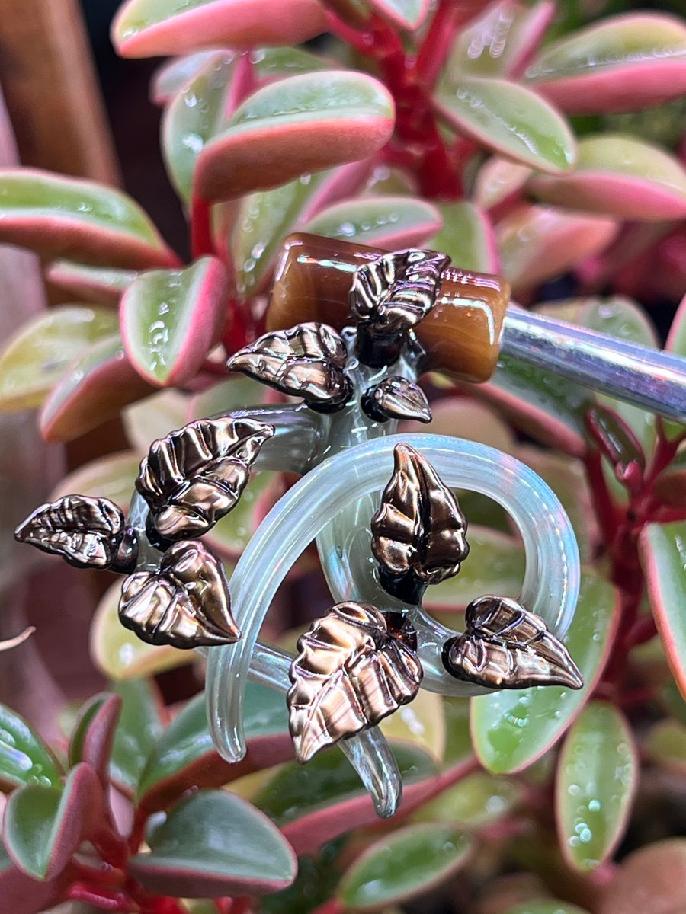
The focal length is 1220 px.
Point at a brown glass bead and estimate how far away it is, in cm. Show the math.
Location: (437, 332)
Opposite edges: (276, 270), (501, 333)
Span in pixels = sqrt((501 - 276)^2 + (333 - 270)^2) = 234 px
True span ≈ 3.0 cm
Distance from the camera = focal length * true span / span in pixels = 1220 * 3.0 / 234 = 15.6 cm
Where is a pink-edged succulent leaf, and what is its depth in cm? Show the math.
Location: (553, 704)
Opposite edges: (488, 768), (617, 595)
Span in pixels = sqrt((617 - 488)^2 + (768 - 595)^2) = 216 px
True span ≈ 3.1 cm
Distance from the camera = focal length * true span / span in pixels = 1220 * 3.1 / 216 = 17.5 cm
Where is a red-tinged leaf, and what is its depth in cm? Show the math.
Location: (296, 132)
Opposite edges: (195, 174), (389, 94)
Span in pixels = sqrt((389 - 195)^2 + (174 - 94)^2) = 210 px
True span ≈ 2.9 cm
Distance from the camera = focal length * true span / span in pixels = 1220 * 2.9 / 210 = 16.8 cm
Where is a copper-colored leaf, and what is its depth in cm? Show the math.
Location: (417, 526)
Opposite edges: (408, 444), (421, 585)
Span in pixels = sqrt((421 - 408)^2 + (585 - 444)^2) = 142 px
True span ≈ 1.6 cm
Distance from the camera = focal length * true span / span in pixels = 1220 * 1.6 / 142 = 13.7 cm
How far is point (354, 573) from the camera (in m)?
0.14
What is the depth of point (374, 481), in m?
0.14
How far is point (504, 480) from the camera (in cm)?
14.5
